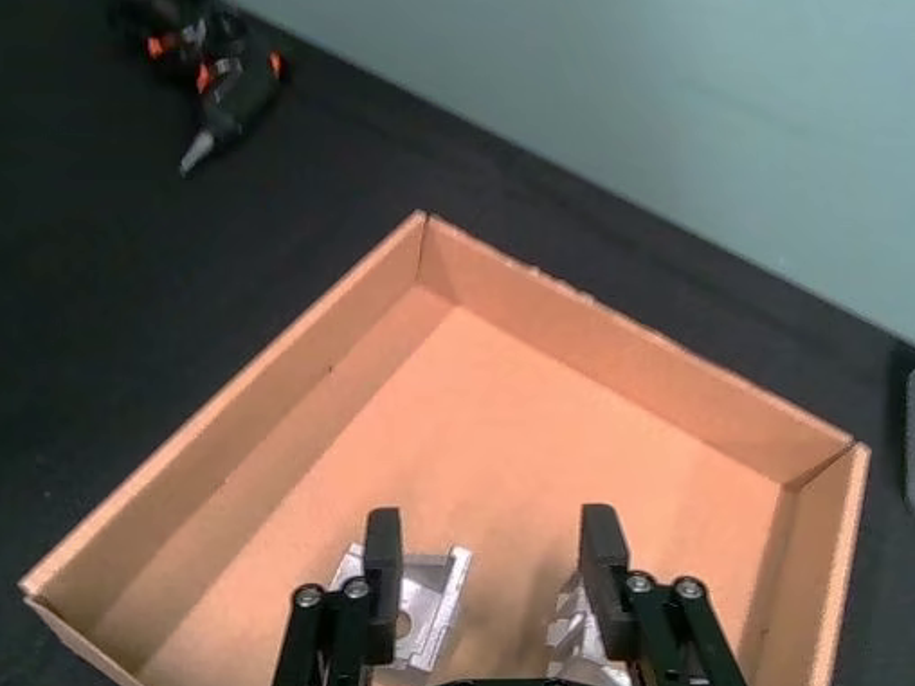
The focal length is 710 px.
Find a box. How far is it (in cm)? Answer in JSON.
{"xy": [458, 389], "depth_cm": 29.8}
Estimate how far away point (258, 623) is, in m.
0.224
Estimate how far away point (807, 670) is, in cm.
20.6
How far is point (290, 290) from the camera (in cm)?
32.3
